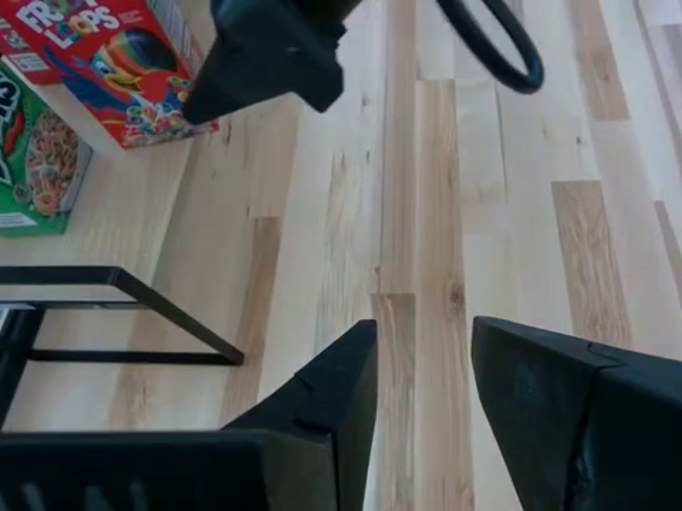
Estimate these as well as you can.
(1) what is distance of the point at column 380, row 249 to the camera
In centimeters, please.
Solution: It's about 43.0 cm away.
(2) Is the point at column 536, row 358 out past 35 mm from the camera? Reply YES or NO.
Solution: YES.
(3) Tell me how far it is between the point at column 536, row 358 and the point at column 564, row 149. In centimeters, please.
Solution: It comes to 43.4 cm.
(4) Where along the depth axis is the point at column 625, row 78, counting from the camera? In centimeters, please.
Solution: I'd say 47.3 cm.
